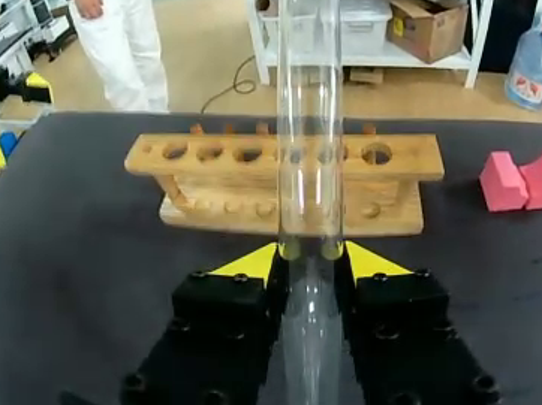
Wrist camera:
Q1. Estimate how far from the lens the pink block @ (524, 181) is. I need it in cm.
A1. Roughly 23.1 centimeters.

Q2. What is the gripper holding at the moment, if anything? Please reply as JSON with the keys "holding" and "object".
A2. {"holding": true, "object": "clear tube"}

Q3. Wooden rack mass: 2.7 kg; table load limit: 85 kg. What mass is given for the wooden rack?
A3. The wooden rack's mass is given as 2.7 kg.

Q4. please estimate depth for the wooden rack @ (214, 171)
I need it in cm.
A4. I'd say 22.1 centimeters.

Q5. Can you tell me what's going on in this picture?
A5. A black and yellow gripper holds a clear tube in front of a wooden rack with holes on a dark table, with pink objects to the right and a person in white trousers and shelving in the background.

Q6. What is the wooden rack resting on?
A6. A dark table

